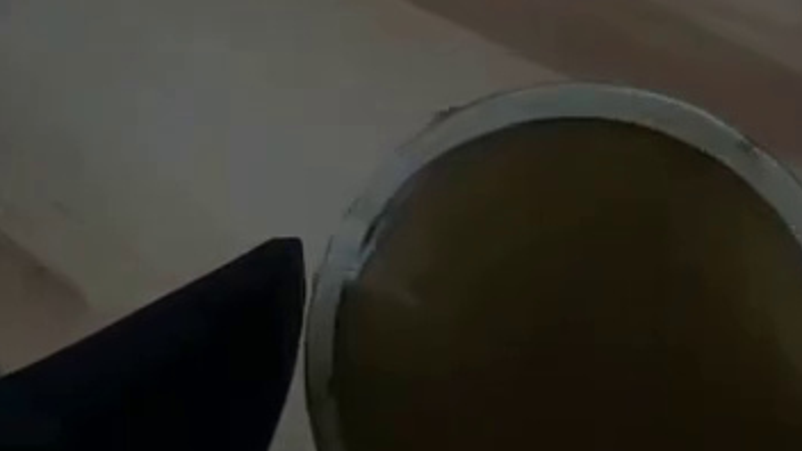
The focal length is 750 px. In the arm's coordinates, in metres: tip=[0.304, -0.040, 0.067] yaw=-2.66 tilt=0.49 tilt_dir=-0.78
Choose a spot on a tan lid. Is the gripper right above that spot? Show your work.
Tan lid: at (588, 304)
Where the gripper would land: (562, 266)
Gap right in the picture ≈ 0.004 m
Gap up in the picture ≈ -0.002 m
Picture right, in the arm's axes = (cos(yaw), sin(yaw)) = (cos(-2.66), sin(-2.66)) = (-0.886, -0.463)
Picture up, in the arm's axes = (-sin(yaw), cos(yaw)) = (0.463, -0.886)
Move = gap right × picture right + gap up × picture up = 0.004 × (-0.886, -0.463) + (-0.002) × (0.463, -0.886) = (-0.004, 0.000) m
Goal = tip + move = (0.304, -0.040) + (-0.004, 0.000) = (0.300, -0.040) m
Distance to move = √((-0.004)² + 0.000²) = 0.004 m
Lined up (within 0.02 m)? 0.004 < 0.02, so yes
